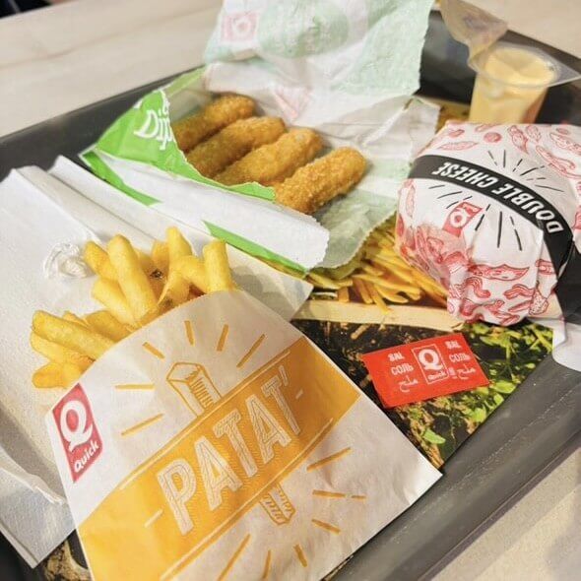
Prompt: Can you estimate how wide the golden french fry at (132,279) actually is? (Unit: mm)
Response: approximately 13 millimetres

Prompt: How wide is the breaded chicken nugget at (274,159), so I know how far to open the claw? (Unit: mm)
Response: approximately 23 millimetres

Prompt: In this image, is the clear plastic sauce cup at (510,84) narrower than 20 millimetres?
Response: no

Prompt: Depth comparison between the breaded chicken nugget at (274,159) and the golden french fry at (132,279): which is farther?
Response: the breaded chicken nugget

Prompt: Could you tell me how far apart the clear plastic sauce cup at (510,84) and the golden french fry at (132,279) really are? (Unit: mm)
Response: approximately 255 millimetres

